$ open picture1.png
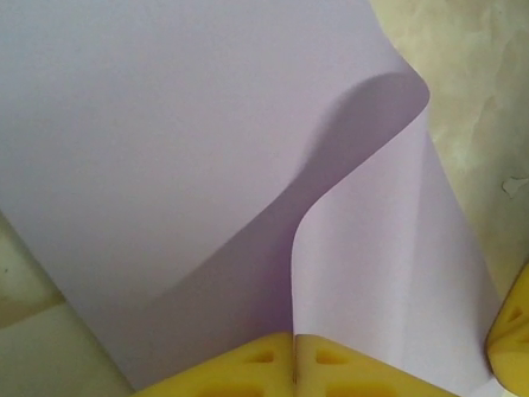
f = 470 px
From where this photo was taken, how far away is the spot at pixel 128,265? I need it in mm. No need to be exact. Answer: 86
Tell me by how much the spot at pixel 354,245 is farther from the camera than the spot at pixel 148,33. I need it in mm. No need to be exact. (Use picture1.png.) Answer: 23
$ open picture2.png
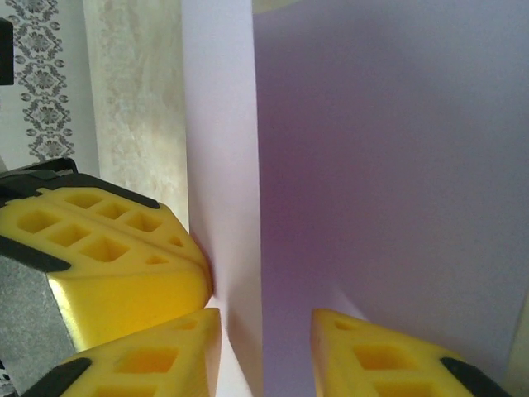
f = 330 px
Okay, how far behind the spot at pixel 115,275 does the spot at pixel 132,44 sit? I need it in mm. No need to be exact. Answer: 210
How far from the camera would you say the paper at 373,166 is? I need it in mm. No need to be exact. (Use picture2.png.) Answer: 86
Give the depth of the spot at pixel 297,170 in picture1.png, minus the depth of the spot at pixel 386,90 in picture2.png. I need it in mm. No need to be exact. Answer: 25
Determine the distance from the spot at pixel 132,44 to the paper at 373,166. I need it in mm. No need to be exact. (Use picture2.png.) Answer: 288
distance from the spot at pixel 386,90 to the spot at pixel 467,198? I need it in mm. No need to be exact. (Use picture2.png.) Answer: 32
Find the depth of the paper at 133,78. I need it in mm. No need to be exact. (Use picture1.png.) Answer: 88
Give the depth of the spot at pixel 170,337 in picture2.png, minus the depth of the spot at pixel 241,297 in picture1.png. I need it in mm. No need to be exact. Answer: -24
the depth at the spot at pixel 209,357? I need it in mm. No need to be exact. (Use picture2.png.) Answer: 77
